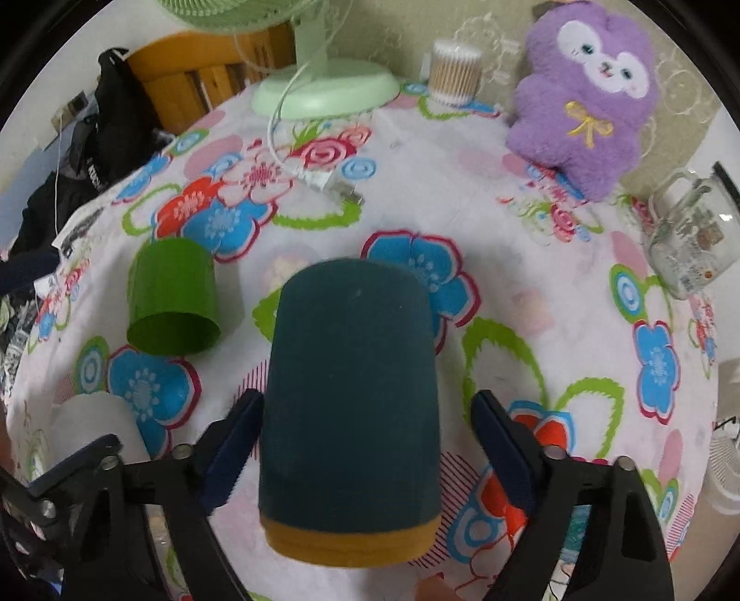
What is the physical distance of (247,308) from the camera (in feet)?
0.497

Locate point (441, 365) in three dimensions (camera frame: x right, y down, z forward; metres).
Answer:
(0.037, 0.025, 0.140)

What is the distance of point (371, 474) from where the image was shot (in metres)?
0.072

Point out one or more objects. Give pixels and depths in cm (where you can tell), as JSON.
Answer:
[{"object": "glass jar", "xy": [689, 241]}, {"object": "dark teal cup", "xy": [352, 407], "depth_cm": 8.0}]

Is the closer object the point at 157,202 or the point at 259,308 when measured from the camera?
the point at 259,308

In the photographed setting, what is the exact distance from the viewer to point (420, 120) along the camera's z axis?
230 millimetres

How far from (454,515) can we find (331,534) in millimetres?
81

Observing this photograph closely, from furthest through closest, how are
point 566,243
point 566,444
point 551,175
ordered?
point 551,175 → point 566,243 → point 566,444

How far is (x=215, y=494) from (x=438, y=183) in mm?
220

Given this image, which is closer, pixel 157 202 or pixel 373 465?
pixel 373 465

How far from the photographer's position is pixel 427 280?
0.159 metres

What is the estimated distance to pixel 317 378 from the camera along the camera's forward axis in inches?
3.32

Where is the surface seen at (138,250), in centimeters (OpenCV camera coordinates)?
(-18.5, -5.2, 17.0)

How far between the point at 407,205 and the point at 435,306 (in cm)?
7.6

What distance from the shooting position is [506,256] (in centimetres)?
16.7

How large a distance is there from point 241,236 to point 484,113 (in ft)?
0.961

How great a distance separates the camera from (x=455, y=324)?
0.149 metres

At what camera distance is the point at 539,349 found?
143 mm
